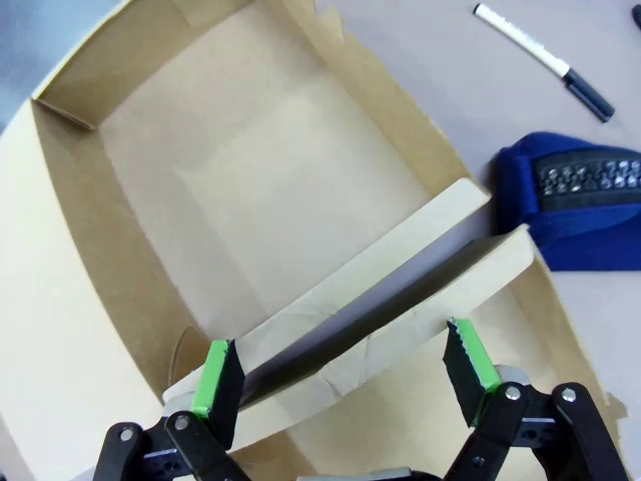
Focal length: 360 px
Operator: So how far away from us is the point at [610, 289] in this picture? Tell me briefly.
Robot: Looks like 0.216 m.
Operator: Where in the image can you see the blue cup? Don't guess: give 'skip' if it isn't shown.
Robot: skip
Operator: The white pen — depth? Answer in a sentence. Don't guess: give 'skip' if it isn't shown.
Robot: Its depth is about 0.229 m.
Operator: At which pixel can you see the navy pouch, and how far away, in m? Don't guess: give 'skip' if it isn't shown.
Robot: [577, 205], 0.154 m
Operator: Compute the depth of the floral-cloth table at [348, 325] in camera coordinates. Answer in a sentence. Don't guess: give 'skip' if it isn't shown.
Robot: skip
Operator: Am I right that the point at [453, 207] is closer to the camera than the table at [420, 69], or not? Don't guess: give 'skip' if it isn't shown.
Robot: yes
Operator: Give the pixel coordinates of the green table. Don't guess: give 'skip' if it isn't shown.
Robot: skip
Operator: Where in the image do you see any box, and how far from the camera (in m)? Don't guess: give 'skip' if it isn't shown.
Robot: [229, 170], 0.253 m
